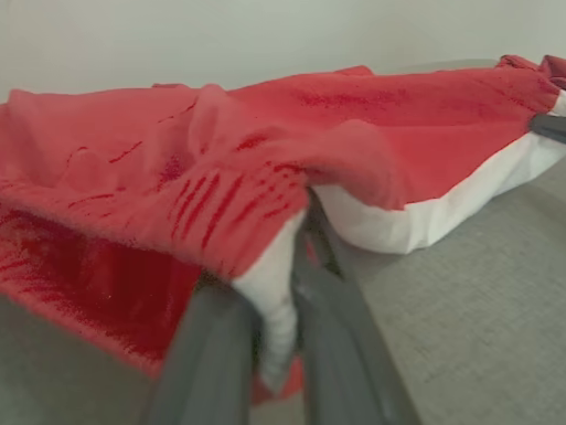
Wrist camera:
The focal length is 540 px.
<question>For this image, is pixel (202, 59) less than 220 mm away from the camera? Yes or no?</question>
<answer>no</answer>
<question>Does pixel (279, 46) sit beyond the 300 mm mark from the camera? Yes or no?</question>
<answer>yes</answer>
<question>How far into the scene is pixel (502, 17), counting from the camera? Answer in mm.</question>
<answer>795 mm</answer>
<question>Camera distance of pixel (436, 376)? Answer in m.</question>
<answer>0.207 m</answer>
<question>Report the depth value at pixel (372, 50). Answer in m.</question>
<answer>0.660 m</answer>
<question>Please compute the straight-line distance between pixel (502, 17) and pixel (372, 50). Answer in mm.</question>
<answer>269 mm</answer>
